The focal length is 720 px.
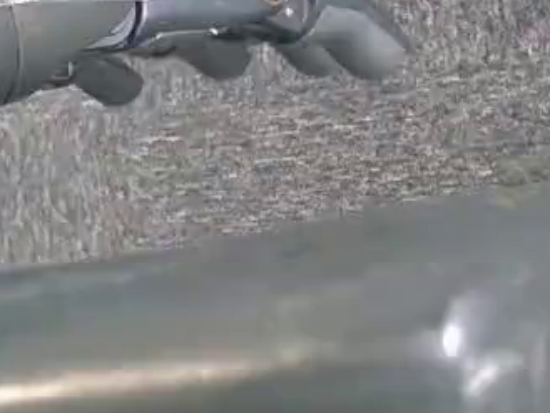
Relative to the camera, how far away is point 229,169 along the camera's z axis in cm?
60.2

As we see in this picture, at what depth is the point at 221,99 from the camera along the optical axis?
606mm

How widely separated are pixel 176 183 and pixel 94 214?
90 mm

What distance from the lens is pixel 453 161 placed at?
0.536m

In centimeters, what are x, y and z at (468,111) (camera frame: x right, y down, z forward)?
(14.2, -7.0, 53.2)

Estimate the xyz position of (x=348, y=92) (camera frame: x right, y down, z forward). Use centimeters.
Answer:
(5.7, -8.9, 56.7)

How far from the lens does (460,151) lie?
535 millimetres

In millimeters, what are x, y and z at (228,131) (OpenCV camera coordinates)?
(-40, -63, 603)

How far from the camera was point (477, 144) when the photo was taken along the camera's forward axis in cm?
53.0

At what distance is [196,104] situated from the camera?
0.614 metres

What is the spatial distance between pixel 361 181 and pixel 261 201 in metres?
0.085

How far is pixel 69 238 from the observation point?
661mm

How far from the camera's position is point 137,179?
0.634m

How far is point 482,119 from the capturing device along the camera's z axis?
529mm
